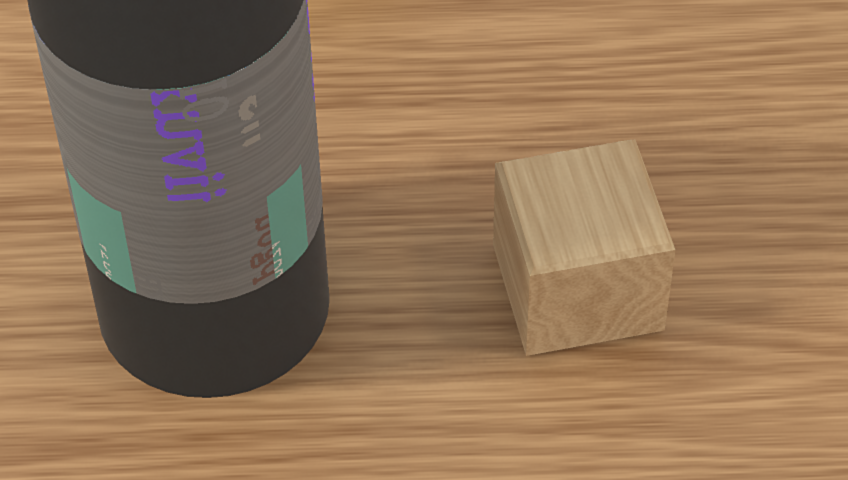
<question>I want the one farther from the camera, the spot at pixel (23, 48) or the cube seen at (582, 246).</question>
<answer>The spot at pixel (23, 48).</answer>
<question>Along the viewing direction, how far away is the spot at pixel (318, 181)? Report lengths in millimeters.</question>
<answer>511 mm.</answer>
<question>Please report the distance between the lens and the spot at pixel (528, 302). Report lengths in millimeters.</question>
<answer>524 mm.</answer>
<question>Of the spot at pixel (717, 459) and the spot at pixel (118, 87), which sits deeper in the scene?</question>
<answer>The spot at pixel (717, 459).</answer>
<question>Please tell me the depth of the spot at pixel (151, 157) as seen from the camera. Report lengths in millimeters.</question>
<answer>464 mm.</answer>
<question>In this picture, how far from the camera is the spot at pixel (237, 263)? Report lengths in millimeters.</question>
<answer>497 mm.</answer>
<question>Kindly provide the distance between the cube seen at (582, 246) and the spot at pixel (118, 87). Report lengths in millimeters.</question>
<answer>129 mm.</answer>
